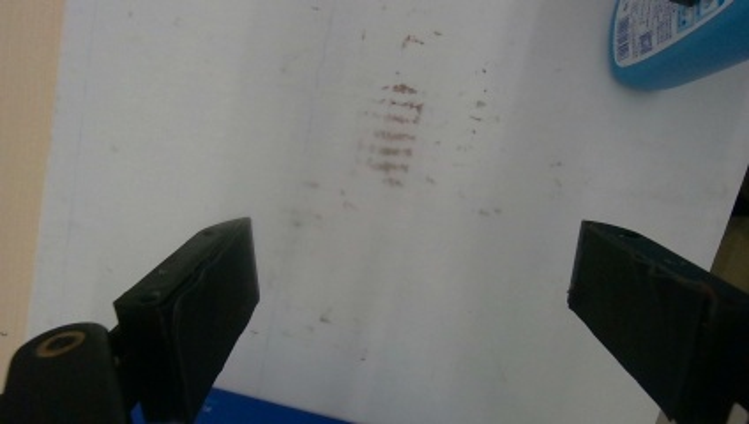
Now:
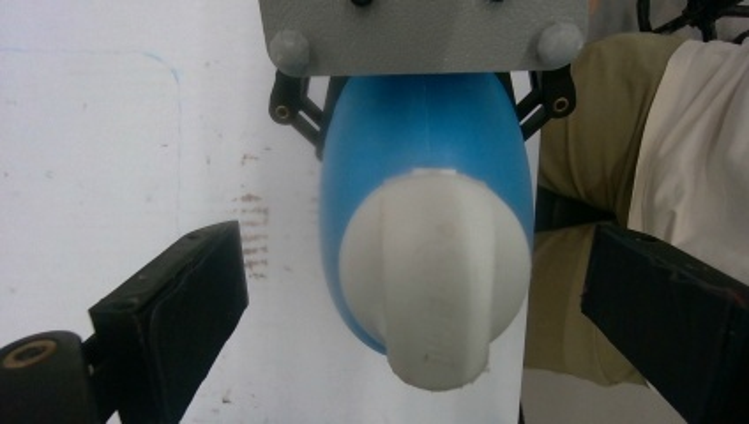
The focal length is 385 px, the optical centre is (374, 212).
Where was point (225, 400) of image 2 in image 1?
[323, 318]
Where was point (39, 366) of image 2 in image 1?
on the gripper
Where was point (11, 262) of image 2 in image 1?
[118, 115]
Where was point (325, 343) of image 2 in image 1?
[454, 276]
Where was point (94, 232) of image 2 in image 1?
[215, 97]
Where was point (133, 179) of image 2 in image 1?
[271, 42]
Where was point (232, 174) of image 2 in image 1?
[388, 56]
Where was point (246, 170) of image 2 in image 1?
[406, 54]
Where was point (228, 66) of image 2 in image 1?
out of view
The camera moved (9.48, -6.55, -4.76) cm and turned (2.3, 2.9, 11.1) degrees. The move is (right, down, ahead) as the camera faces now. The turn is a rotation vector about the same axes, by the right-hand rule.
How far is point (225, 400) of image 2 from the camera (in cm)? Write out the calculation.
In image 1: (323, 318)
Lens distortion: small
Without the rotation = (323, 318) rotated by (-2.3, -2.9, -11.1) degrees = (326, 345)
Parallax in x = 326 − 225 = 101 px
Pixels from centre = 326 − 374 = -48 px
Depth = (focal length × move right − pixels from centre × move ahead) / parallax = (385 × 9.48 − (-48) × (-4.76)) / 101 = (3649.8 − 228.48) / 101 = 3421.32 / 101 = 33.9 cm
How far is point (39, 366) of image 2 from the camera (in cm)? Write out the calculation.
In image 1: it moves with the camera, so can't triangulate
Depth by eye ≈ 5.6 cm
